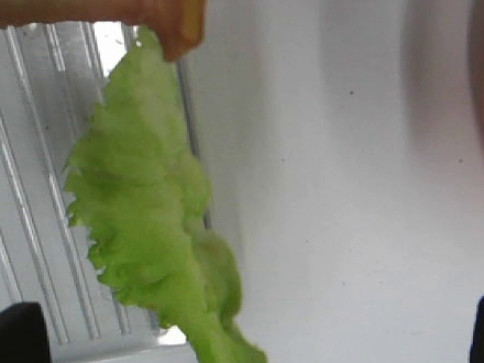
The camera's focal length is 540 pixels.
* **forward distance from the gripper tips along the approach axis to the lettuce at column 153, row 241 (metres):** 0.056
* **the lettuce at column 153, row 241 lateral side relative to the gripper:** left
